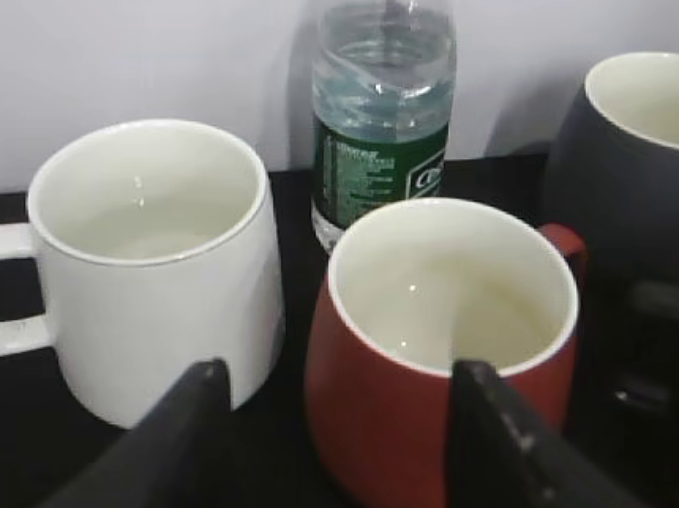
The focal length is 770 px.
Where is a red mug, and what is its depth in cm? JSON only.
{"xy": [439, 346], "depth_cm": 27.1}
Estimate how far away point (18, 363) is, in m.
0.30
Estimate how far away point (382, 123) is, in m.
0.28
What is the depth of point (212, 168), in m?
0.29
